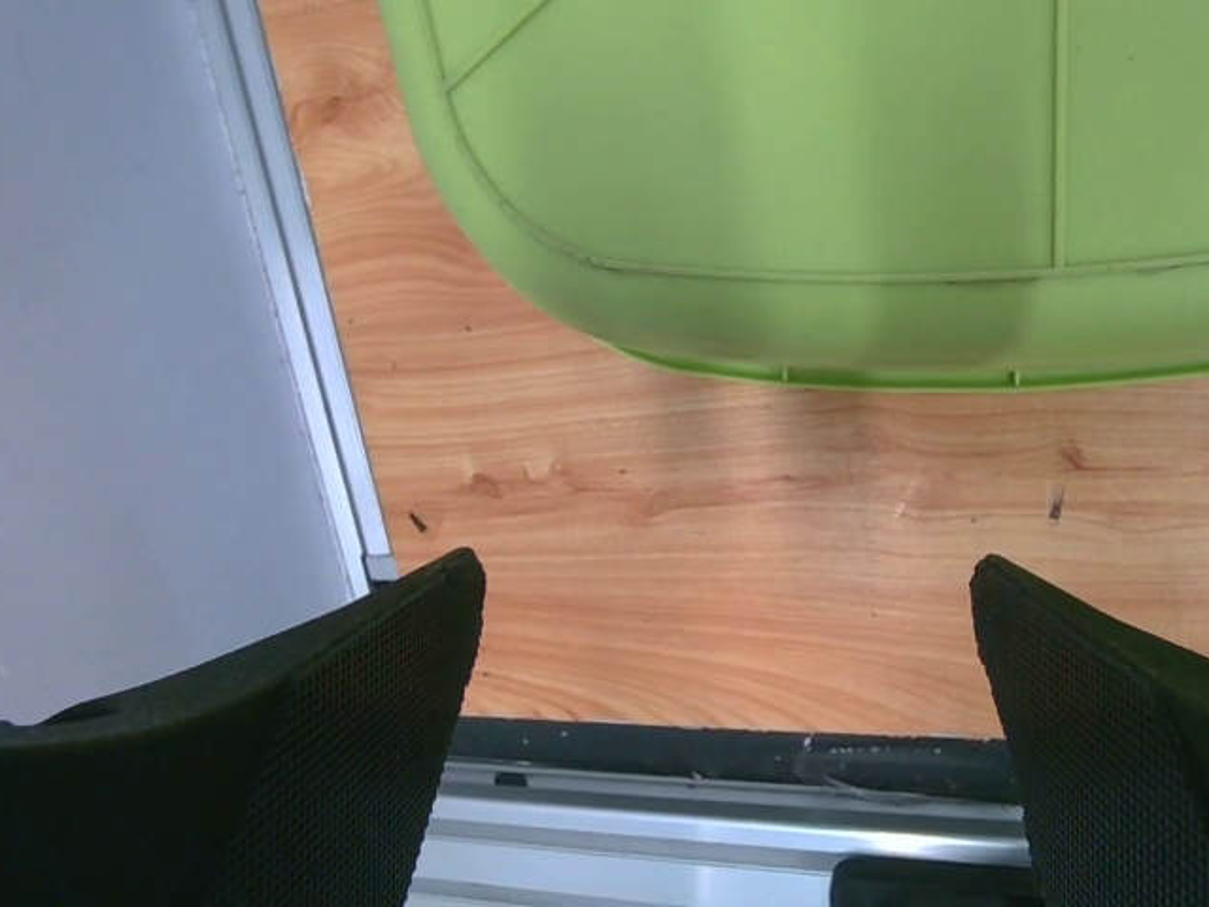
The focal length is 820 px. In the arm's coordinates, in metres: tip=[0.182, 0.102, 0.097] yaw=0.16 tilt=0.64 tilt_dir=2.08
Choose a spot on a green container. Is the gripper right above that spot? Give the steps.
Green container: pixel (934, 171)
Going straight down, the gripper lands at: (807, 447)
Error right in the image ~ 0.031 m
Error up in the image ~ 0.069 m
Image right, in the arm's axes = (cos(yaw), sin(yaw)) = (cos(0.16), sin(0.16)) = (0.987, 0.159)
Image up, in the arm's axes = (-sin(yaw), cos(yaw)) = (-0.159, 0.987)
Move = error right * image right + error up * image up = 0.031 * (0.987, 0.159) + 0.069 * (-0.159, 0.987) = (0.020, 0.073) m
New position = tip + move = (0.182, 0.102) + (0.020, 0.073) = (0.202, 0.175) m
Distance to move = sqrt(0.020**2 + 0.073**2) = 0.076 m
Lined up (within 0.02 m)? 0.076 >= 0.02, so no
